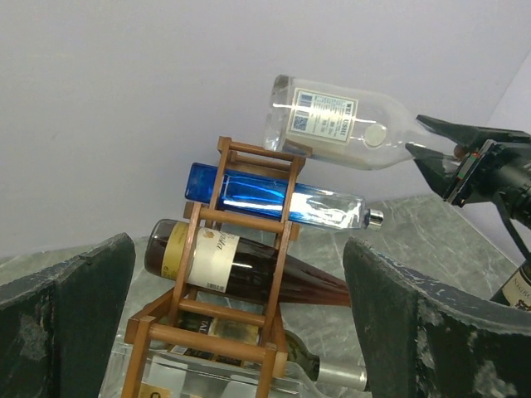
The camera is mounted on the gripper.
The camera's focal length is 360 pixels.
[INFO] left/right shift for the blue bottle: 4.7 in to the right.
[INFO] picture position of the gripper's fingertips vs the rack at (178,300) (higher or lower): Higher.
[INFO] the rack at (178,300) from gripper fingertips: 10.4 in.
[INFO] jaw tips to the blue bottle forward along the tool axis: 10.1 in.
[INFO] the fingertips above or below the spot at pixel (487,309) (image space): Above.
